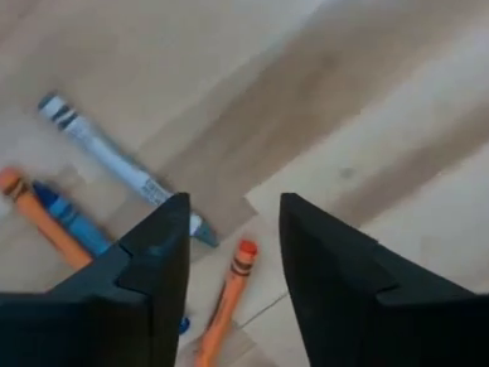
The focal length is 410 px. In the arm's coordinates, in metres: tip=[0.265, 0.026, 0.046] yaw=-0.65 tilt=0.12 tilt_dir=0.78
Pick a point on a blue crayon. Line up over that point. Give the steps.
Blue crayon: pixel (71, 220)
Spot straight below the gripper: (224, 157)
Offset right in the picture ≈ -0.065 m
Offset up in the picture ≈ -0.025 m
Picture right, in the arm's axes = (cos(yaw), sin(yaw)) = (cos(-0.65), sin(-0.65)) = (0.796, -0.605)
Picture up, in the arm's axes = (-sin(yaw), cos(yaw)) = (0.605, 0.796)
Move = offset right · picture right + offset up · picture up = -0.065 · (0.796, -0.605) + (-0.025) · (0.605, 0.796) = (-0.067, 0.019) m
New position = tip + move = (0.265, 0.026) + (-0.067, 0.019) = (0.198, 0.045) m
Length of the move = √((-0.067)² + 0.019²) = 0.070 m
Already lined up (within 0.02 m)? 0.070 ≥ 0.02, so no
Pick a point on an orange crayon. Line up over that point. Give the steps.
Orange crayon: pixel (240, 271)
Spot straight below the gripper: (224, 157)
Offset right in the picture ≈ 0.007 m
Offset up in the picture ≈ -0.052 m
Picture right, in the arm's axes = (cos(yaw), sin(yaw)) = (cos(-0.65), sin(-0.65)) = (0.796, -0.605)
Picture up, in the arm's axes = (-sin(yaw), cos(yaw)) = (0.605, 0.796)
Move = offset right · picture right + offset up · picture up = 0.007 · (0.796, -0.605) + (-0.052) · (0.605, 0.796) = (-0.026, -0.046) m
New position = tip + move = (0.265, 0.026) + (-0.026, -0.046) = (0.239, -0.020) m
Length of the move = √((-0.026)² + (-0.046)²) = 0.053 m
Already lined up (within 0.02 m)? 0.053 ≥ 0.02, so no
